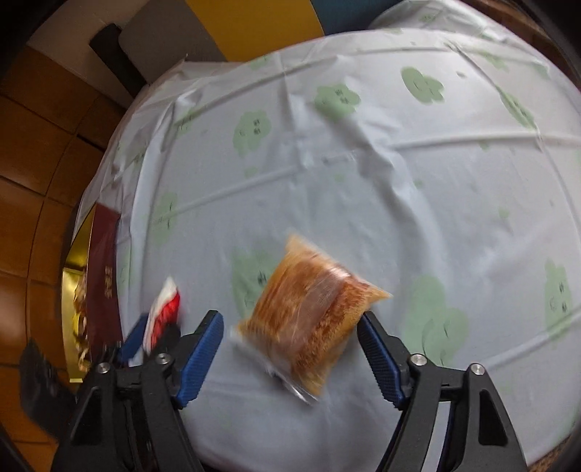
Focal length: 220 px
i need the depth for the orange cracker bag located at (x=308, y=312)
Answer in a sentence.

The distance between the lens and the orange cracker bag located at (x=308, y=312) is 11.4 centimeters.

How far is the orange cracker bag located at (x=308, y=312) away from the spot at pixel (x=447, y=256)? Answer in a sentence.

The estimated distance from the spot at pixel (x=447, y=256) to the orange cracker bag located at (x=308, y=312) is 9.6 centimeters.

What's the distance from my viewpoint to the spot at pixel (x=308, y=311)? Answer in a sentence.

From where the picture was taken, the spot at pixel (x=308, y=311) is about 11.4 centimeters away.

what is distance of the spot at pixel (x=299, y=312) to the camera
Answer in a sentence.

Seen from the camera, the spot at pixel (x=299, y=312) lies at a depth of 11.6 centimeters.

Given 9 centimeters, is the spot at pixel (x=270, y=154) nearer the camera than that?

no

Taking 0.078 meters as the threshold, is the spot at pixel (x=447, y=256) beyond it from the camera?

yes

